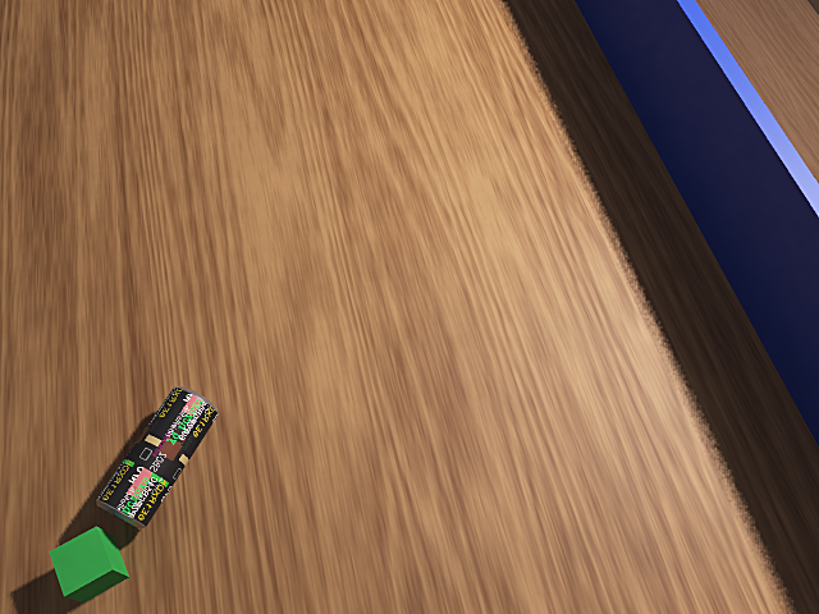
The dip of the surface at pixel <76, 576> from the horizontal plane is 0 deg.
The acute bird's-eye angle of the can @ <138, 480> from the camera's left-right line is 65 deg.
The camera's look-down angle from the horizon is 61 deg.
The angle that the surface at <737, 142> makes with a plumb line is 0 deg.
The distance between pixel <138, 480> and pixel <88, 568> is 84 mm.
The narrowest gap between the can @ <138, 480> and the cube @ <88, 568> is 15 mm.
